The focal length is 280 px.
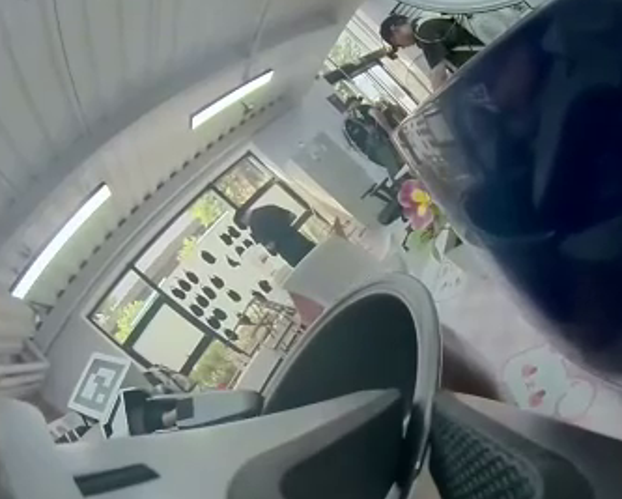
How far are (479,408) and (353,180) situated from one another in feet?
14.78

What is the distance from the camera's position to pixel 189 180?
4341 millimetres

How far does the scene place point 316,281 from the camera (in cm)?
152.5

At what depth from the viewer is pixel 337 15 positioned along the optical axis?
10.935 feet

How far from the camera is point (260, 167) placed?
16.041ft

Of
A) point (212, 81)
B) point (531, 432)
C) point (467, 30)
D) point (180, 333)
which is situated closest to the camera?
point (531, 432)

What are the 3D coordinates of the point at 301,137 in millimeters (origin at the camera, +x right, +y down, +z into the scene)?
(-217, -1813, 4604)

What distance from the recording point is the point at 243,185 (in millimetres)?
4787

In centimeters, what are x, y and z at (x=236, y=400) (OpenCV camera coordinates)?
(-7.3, 13.2, 24.7)

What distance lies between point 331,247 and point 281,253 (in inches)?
78.44

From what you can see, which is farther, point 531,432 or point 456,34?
point 456,34

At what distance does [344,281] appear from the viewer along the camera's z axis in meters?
1.52

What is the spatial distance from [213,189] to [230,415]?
4.80 meters

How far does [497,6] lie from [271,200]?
4753mm

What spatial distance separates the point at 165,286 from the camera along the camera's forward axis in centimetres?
422.3

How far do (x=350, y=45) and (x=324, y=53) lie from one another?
0.50m

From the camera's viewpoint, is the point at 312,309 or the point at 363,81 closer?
the point at 312,309

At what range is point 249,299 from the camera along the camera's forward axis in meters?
4.50

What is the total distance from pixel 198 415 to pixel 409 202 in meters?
0.29

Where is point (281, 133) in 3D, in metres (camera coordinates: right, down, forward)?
(-0.557, -1.877, 4.661)

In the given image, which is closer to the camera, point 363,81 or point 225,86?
point 225,86

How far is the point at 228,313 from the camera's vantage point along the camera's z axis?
172.80 inches

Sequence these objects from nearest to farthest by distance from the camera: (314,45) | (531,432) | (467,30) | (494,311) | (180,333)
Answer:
(531,432)
(494,311)
(467,30)
(314,45)
(180,333)
